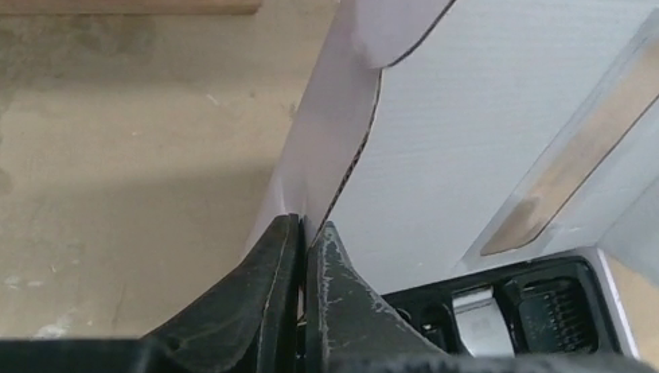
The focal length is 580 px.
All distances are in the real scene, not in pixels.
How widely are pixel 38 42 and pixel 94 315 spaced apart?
0.505ft

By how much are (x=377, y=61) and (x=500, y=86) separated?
0.10m

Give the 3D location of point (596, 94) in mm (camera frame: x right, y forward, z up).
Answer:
(110, 233, 38)

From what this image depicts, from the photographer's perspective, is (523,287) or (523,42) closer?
(523,42)

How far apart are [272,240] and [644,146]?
243 mm

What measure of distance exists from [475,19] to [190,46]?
235mm

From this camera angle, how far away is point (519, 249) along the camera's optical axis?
1.094 feet

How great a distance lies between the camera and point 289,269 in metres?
0.11

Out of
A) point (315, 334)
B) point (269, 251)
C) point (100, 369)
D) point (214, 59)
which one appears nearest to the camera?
point (100, 369)

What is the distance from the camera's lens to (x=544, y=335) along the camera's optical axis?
0.36 m

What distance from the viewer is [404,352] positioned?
0.07m

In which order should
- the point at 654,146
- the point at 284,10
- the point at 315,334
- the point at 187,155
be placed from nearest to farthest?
1. the point at 315,334
2. the point at 654,146
3. the point at 187,155
4. the point at 284,10

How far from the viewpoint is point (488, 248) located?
314 mm

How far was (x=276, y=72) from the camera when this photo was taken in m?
0.38

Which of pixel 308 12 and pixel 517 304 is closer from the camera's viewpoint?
pixel 517 304

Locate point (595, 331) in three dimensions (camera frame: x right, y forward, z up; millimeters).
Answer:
(166, 366, -90)

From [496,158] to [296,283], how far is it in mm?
145

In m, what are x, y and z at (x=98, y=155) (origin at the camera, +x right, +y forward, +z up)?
(-0.127, 0.319, 0.017)

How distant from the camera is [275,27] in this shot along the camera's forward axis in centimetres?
39.1

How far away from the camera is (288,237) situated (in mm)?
127

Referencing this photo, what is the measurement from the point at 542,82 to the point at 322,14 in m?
0.23

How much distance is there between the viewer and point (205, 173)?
34.2 centimetres

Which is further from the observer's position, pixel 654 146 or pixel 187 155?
pixel 187 155
